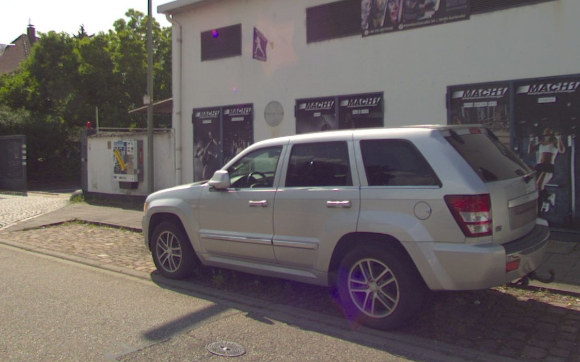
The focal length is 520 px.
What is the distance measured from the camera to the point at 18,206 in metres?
13.8

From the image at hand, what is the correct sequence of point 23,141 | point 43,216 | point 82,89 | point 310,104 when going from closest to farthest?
point 310,104 → point 43,216 → point 23,141 → point 82,89

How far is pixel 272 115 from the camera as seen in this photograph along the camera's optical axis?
10.1m

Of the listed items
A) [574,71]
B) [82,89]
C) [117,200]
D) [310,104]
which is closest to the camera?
[574,71]

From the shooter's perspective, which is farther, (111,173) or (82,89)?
(82,89)

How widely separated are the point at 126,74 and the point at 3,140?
572cm

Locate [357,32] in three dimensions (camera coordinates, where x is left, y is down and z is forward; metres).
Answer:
(-1.16, -2.52, 8.91)

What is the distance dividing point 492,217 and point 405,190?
2.22 feet

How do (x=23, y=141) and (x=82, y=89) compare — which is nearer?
(x=23, y=141)

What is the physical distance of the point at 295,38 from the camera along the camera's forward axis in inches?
380

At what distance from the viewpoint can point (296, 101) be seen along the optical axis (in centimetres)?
978

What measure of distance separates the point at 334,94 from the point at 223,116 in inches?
111

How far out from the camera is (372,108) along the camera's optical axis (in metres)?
8.76

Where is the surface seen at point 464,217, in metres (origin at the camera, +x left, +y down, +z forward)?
(-1.33, 0.27, 4.08)

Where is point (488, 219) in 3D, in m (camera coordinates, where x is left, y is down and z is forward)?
(-1.50, 0.27, 4.07)

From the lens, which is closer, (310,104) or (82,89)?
(310,104)

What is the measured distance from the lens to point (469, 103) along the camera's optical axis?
781 cm

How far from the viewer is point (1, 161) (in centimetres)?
1855

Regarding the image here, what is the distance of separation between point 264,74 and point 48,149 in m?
13.7

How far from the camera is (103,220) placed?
10.7 metres

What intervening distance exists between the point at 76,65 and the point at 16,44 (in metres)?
24.2

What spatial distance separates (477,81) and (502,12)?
100cm

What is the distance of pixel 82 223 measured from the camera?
10680 mm
